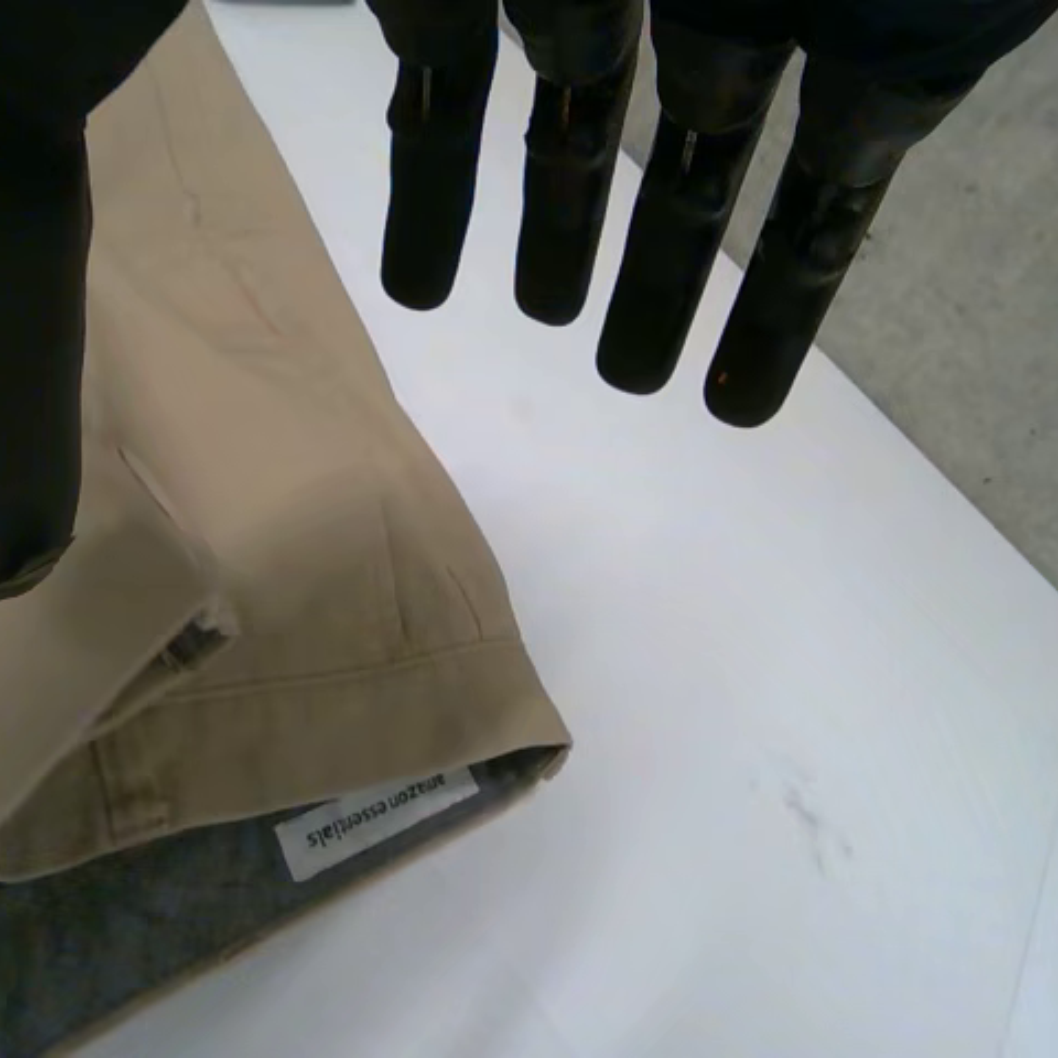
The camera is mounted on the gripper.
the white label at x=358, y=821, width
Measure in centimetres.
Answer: 1.6 cm
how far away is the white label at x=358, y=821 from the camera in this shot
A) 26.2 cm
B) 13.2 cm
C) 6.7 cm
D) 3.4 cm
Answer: A)
